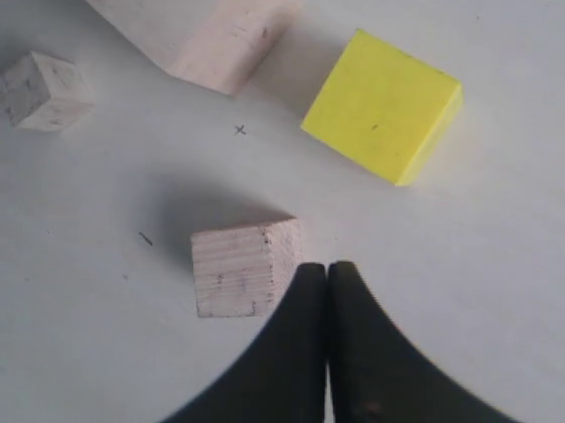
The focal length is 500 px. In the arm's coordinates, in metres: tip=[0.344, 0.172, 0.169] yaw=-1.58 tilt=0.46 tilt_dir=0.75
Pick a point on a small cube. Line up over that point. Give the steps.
Small cube: at (245, 266)
Where the gripper would land: (419, 210)
Gap right in the image ≈ -0.090 m
Gap up in the image ≈ -0.032 m
Image right, in the arm's axes = (cos(yaw), sin(yaw)) = (cos(-1.58), sin(-1.58)) = (-0.009, -1.000)
Image up, in the arm's axes = (-sin(yaw), cos(yaw)) = (1.000, -0.009)
Move = gap right · image right + gap up · image up = -0.090 · (-0.009, -1.000) + (-0.032) · (1.000, -0.009) = (-0.031, 0.090) m
Goal = tip + move = (0.344, 0.172) + (-0.031, 0.090) = (0.313, 0.262) m
Length of the move = √((-0.031)² + 0.090²) = 0.095 m
Already lined up (within 0.02 m)? 0.095 ≥ 0.02, so no
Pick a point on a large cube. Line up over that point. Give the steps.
Large cube: at (204, 7)
Where the gripper would land: (419, 210)
Gap right in the image ≈ -0.105 m
Gap up in the image ≈ 0.108 m
Image right, in the arm's axes = (cos(yaw), sin(yaw)) = (cos(-1.58), sin(-1.58)) = (-0.009, -1.000)
Image up, in the arm's axes = (-sin(yaw), cos(yaw)) = (1.000, -0.009)
Move = gap right · image right + gap up · image up = -0.105 · (-0.009, -1.000) + 0.108 · (1.000, -0.009) = (0.109, 0.104) m
Goal = tip + move = (0.344, 0.172) + (0.109, 0.104) = (0.453, 0.276) m
Length of the move = √(0.109² + 0.104²) = 0.151 m
Already lined up (within 0.02 m)? 0.151 ≥ 0.02, so no
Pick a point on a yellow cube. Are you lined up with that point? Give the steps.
Yellow cube: at (384, 108)
Where the gripper would land: (419, 210)
Gap right in the image ≈ -0.013 m
Gap up in the image ≈ 0.057 m
Image right, in the arm's axes = (cos(yaw), sin(yaw)) = (cos(-1.58), sin(-1.58)) = (-0.009, -1.000)
Image up, in the arm's axes = (-sin(yaw), cos(yaw)) = (1.000, -0.009)
Move = gap right · image right + gap up · image up = -0.013 · (-0.009, -1.000) + 0.057 · (1.000, -0.009) = (0.057, 0.012) m
Goal = tip + move = (0.344, 0.172) + (0.057, 0.012) = (0.401, 0.184) m
Length of the move = √(0.057² + 0.012²) = 0.058 m
Lined up (within 0.02 m)? 0.058 ≥ 0.02, so no
